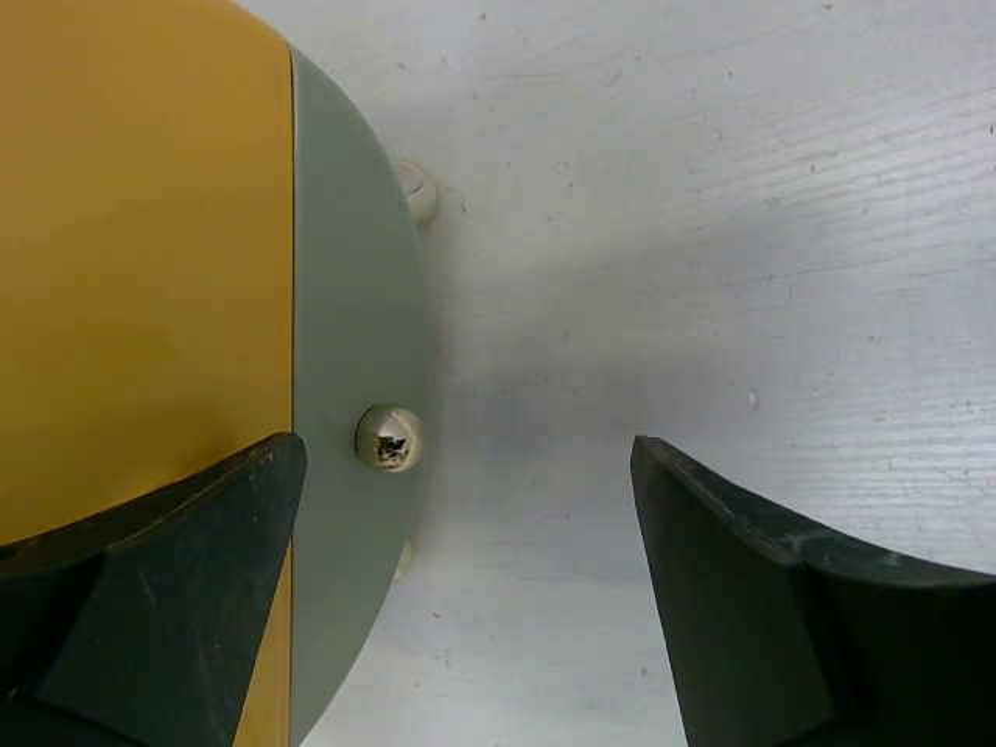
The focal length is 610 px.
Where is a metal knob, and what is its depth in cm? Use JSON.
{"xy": [389, 431], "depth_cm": 18.9}
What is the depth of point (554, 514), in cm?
24.4
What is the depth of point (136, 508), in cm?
9.6
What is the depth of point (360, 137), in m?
0.17
